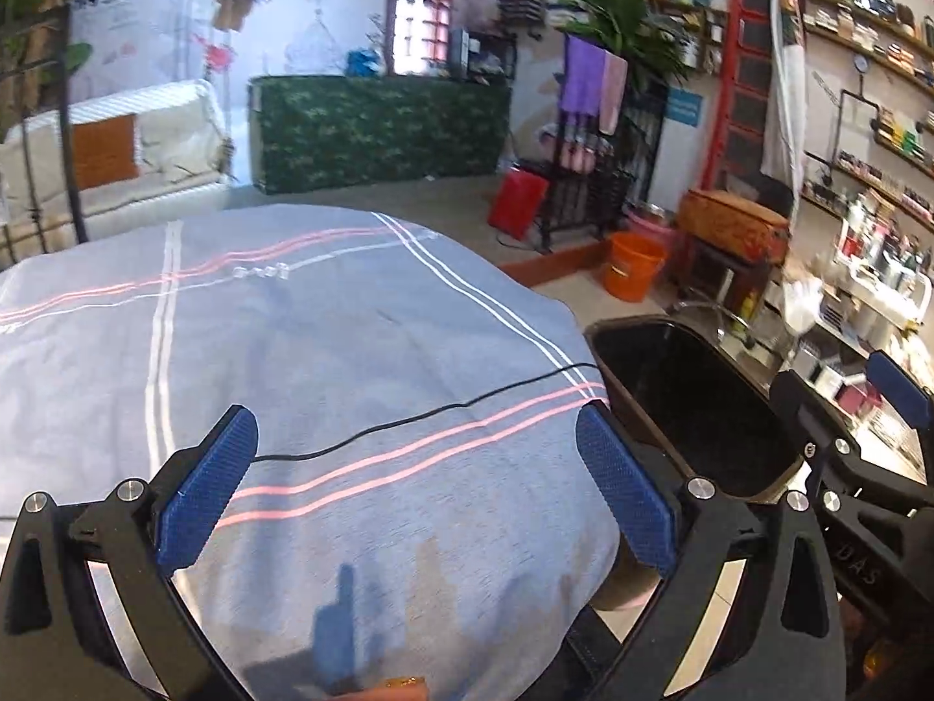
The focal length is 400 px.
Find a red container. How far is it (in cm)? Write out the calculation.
Location: (521, 192)
Edges: (504, 232), (530, 172)
Size in pixels = sqrt((530 - 504)**2 + (232 - 172)**2) = 65 px
Actual size ~ 32.4 cm
Distance from the camera = focal length * actual size / size in pixels = 400 * 32.4 / 65 = 199.4 cm
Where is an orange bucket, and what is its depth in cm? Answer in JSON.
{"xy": [636, 257], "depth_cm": 160.6}
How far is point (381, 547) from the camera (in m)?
0.173
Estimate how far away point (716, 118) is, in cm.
149.4
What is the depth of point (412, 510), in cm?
19.4
